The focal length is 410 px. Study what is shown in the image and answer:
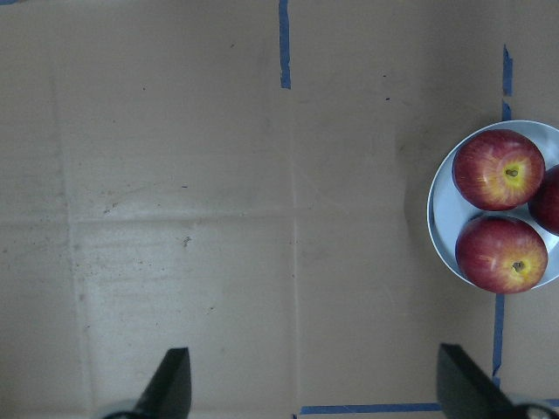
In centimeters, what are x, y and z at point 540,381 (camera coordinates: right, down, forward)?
(30.3, 20.0, 47.0)

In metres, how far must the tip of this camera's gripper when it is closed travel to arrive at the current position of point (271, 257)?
0.29

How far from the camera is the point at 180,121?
1.430 ft

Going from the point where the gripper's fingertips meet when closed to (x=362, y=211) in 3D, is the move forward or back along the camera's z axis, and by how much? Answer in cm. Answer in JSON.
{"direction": "forward", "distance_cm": 28.6}

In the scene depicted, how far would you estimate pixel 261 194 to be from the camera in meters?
0.45

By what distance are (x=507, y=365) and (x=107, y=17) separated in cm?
58.7

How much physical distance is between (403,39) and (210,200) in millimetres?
266

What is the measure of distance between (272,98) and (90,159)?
0.687 feet

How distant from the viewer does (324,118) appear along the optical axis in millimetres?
434

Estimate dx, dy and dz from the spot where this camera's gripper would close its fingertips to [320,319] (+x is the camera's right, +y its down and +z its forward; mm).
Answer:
(33, 66, 302)

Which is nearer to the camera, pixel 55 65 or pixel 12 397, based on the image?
pixel 55 65

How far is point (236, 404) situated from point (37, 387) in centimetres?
23.5

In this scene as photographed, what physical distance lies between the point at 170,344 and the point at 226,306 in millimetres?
80

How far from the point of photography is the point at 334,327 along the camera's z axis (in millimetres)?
464

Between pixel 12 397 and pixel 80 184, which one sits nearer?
pixel 80 184

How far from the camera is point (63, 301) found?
46.2 centimetres

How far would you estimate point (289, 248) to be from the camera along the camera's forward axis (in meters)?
0.45

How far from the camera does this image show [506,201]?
37.7 centimetres

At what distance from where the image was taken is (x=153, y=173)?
443 mm

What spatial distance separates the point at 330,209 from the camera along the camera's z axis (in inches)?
17.59

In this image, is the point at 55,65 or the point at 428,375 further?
the point at 428,375

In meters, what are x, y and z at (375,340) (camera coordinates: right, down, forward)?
(0.108, 0.149, 0.465)

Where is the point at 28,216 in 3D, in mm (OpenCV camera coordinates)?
(-281, 6, 450)

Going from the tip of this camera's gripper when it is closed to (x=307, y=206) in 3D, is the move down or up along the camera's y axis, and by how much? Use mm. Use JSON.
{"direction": "up", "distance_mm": 63}

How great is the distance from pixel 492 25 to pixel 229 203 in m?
0.33
